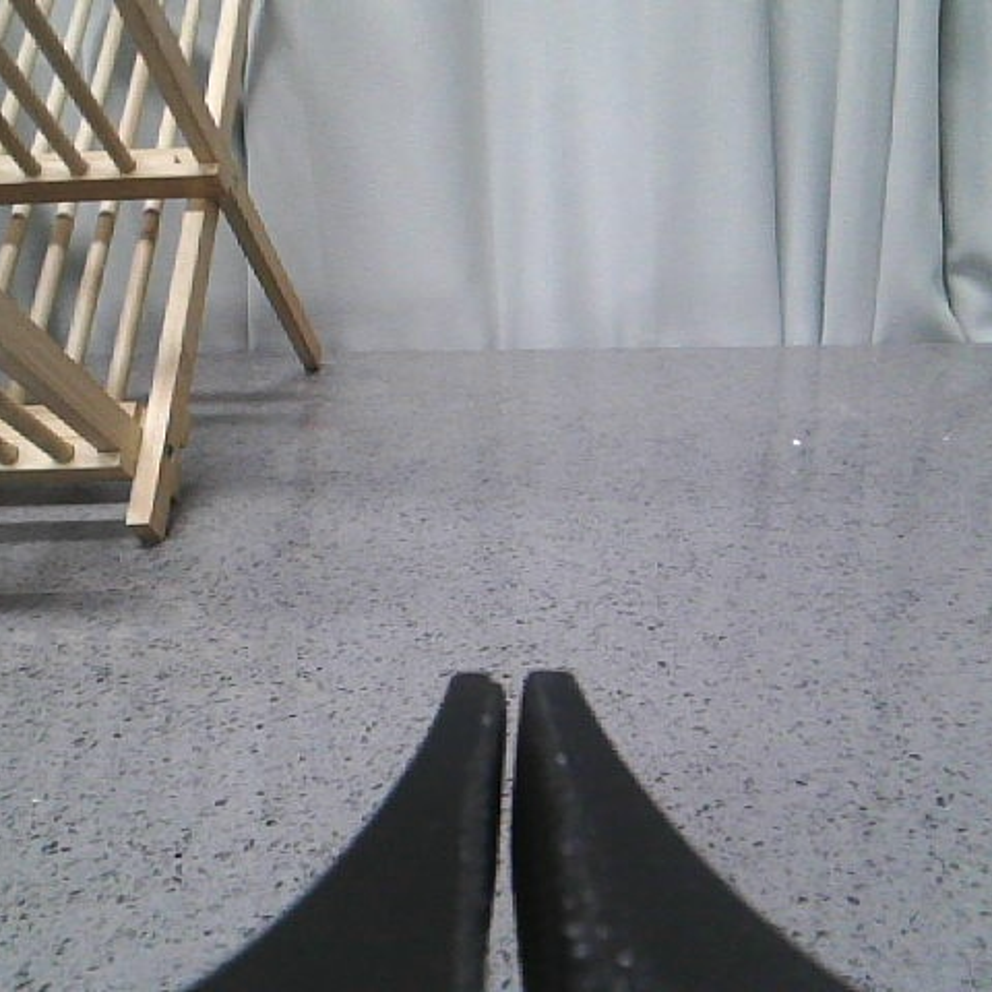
The gripper-frame move from the fingertips to the wooden rack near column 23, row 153 is 21.5 cm left, 3.6 cm up and 38.6 cm forward.
